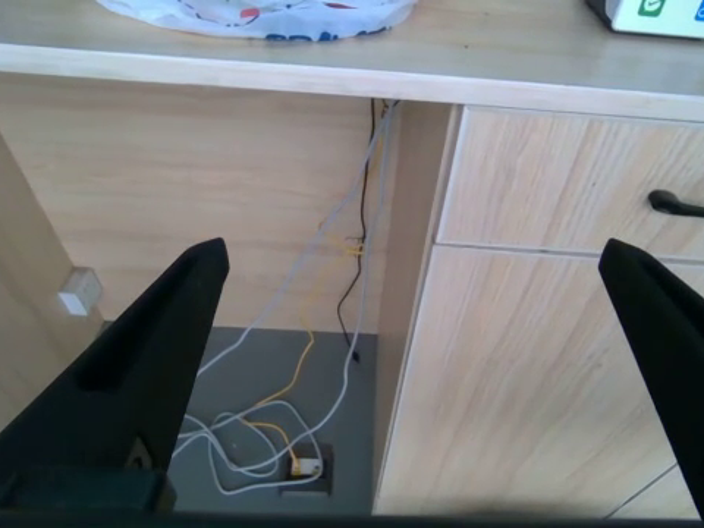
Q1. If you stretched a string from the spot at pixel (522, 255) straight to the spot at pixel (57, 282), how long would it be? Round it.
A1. Around 112 cm

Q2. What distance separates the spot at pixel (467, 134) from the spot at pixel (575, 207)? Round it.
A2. Around 12 cm

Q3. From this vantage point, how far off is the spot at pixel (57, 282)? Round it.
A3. Around 119 cm

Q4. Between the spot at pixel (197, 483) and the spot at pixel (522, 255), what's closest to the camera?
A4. The spot at pixel (522, 255)

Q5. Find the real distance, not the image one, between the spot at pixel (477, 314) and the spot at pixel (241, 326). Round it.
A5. Around 97 cm

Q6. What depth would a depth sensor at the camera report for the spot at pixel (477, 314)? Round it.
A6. Around 52 cm

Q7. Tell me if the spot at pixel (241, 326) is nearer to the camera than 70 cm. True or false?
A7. False

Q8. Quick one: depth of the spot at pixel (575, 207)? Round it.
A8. Around 41 cm

